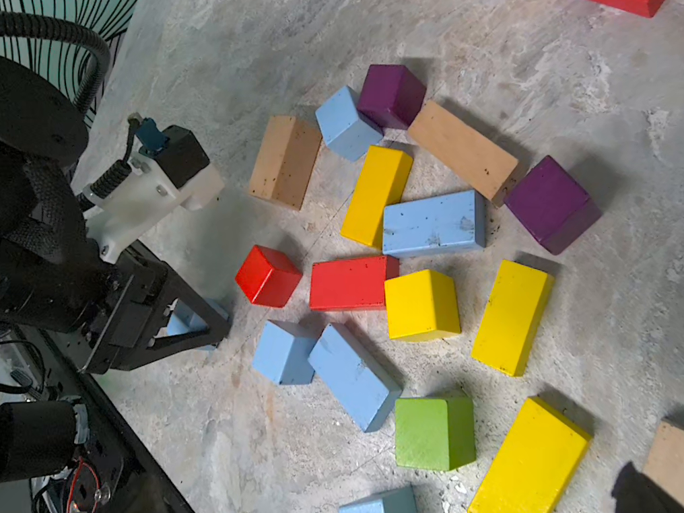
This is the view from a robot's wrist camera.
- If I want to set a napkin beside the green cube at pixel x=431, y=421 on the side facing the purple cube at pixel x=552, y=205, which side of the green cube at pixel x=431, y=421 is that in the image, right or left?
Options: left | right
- right
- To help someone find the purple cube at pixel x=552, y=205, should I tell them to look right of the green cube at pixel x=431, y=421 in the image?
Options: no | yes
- yes
